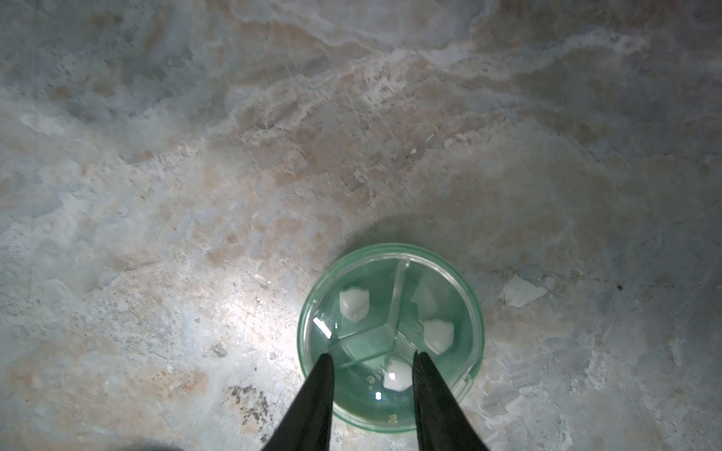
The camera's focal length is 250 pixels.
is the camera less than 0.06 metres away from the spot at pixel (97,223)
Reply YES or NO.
NO

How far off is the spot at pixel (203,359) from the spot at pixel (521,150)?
about 0.172 metres

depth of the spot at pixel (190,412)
about 0.123 metres

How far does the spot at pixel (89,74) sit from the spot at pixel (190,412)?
about 0.148 metres

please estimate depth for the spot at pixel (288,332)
about 0.119 metres

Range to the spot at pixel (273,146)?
about 0.110 metres

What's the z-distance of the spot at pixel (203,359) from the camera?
about 0.120 metres

